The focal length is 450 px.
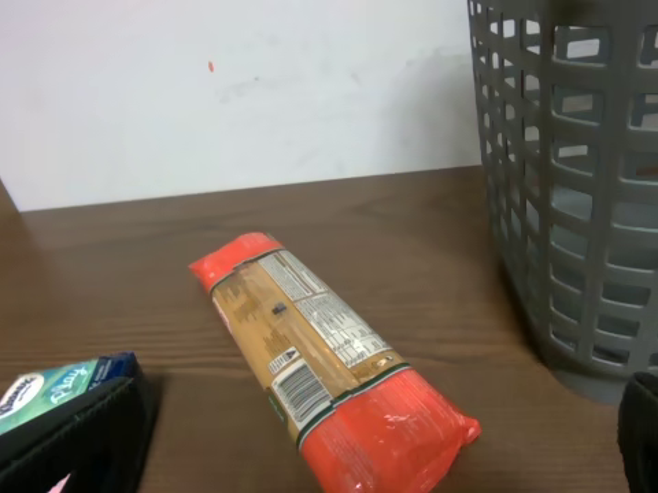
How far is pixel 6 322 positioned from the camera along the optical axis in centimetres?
44.5

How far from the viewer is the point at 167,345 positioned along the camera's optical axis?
37.4 cm

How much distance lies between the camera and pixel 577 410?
0.259 metres

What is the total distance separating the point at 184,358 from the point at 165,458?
0.090m

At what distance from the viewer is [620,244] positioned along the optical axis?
0.602 feet

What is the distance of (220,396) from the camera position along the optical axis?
0.317 m

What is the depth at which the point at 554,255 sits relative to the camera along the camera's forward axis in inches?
8.55

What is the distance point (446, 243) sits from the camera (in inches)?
17.41

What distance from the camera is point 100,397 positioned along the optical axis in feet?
0.271

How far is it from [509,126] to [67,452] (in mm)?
248

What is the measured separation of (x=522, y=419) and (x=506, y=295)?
0.403 ft

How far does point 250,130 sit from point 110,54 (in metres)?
0.194

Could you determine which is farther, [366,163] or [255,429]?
[366,163]

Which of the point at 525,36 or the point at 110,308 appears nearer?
the point at 525,36

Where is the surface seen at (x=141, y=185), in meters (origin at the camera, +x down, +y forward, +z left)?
(-0.090, 0.670, 0.275)

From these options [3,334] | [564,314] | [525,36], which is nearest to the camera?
[525,36]

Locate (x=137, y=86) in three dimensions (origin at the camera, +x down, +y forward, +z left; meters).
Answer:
(-0.209, 0.595, 0.250)

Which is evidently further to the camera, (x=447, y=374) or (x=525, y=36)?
(x=447, y=374)

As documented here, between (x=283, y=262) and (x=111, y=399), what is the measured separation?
31.2 cm

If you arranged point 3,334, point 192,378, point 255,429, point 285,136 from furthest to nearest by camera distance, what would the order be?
point 285,136 → point 3,334 → point 192,378 → point 255,429

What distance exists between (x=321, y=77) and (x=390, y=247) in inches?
9.85

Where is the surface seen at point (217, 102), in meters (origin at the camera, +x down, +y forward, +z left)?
(-0.190, 0.594, 0.146)

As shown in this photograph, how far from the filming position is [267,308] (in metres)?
0.347
